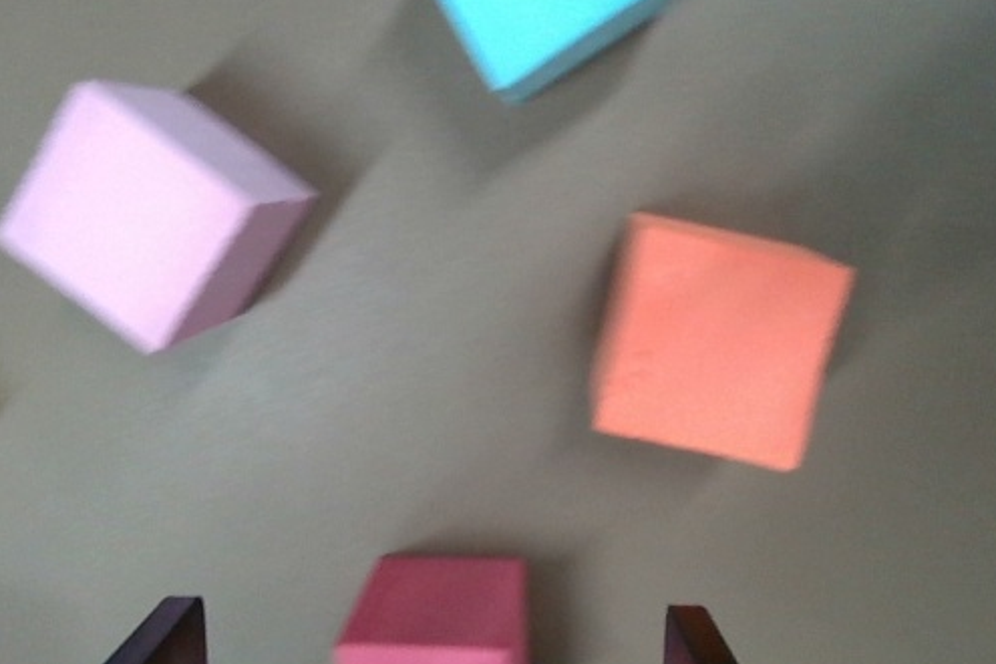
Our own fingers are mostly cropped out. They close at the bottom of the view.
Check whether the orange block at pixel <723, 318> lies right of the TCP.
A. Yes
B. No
A
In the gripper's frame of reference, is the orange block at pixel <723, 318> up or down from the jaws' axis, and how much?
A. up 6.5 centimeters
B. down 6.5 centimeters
A
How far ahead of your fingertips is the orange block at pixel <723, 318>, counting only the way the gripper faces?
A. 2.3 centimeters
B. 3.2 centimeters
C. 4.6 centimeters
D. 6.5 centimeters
D
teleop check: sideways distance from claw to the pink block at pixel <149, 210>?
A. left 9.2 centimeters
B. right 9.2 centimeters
A
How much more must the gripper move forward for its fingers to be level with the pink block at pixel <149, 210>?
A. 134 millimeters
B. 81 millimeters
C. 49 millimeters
B
